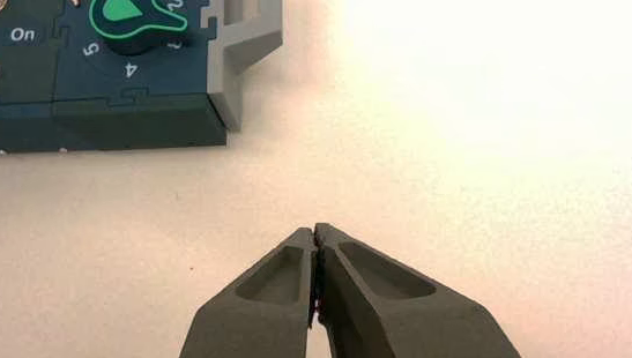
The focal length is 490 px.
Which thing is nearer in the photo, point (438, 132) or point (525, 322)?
point (525, 322)

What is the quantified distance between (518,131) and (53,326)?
1.240 ft

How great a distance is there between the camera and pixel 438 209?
37.1 cm

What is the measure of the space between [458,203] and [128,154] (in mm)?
257

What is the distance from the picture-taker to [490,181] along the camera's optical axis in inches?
14.80

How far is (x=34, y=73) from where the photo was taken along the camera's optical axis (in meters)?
0.30

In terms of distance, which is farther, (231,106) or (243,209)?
(243,209)

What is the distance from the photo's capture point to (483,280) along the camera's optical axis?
0.36m

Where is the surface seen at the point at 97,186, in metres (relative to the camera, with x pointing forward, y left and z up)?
(0.377, 0.172, -0.006)

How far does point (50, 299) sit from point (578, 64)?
0.45m

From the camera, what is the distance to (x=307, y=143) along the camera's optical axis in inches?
15.09

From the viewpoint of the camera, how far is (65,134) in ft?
1.08

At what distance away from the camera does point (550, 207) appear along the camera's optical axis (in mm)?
371

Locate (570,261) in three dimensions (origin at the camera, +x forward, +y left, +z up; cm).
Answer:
(36.2, -18.0, -5.8)

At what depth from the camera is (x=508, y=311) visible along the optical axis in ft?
1.16

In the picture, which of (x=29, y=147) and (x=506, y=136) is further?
(x=506, y=136)

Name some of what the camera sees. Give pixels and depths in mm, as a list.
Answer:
- teal-green teardrop-shaped knob [132,16]: 289 mm
- bare white table [550,111]: 389 mm

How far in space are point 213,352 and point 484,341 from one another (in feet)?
0.14
